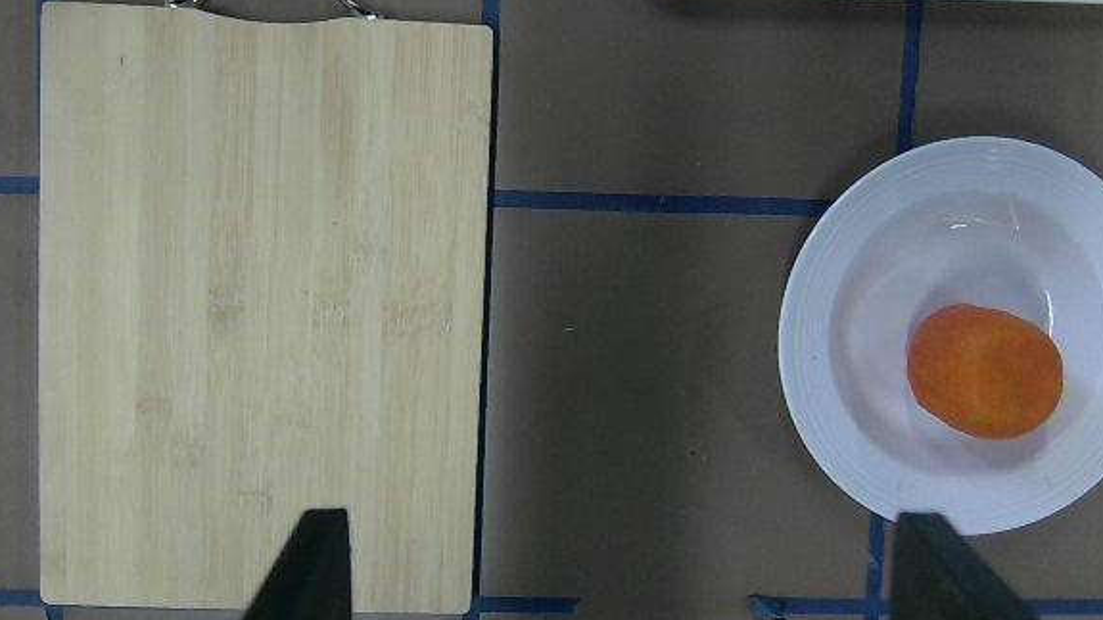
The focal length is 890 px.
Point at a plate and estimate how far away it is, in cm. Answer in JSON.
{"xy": [988, 221], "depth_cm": 50.5}
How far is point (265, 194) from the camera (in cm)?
49.2
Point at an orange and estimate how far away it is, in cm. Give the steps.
Location: (985, 369)
Edges: (965, 430), (1004, 312)
Size in pixels = √((1004 - 965)² + (430 - 312)²) = 124 px
Physical size ≈ 6.6 cm
Depth = focal length · physical size / size in pixels = 890 · 6.6 / 124 = 47.4 cm
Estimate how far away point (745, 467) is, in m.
0.527
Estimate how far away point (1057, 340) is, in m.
0.522
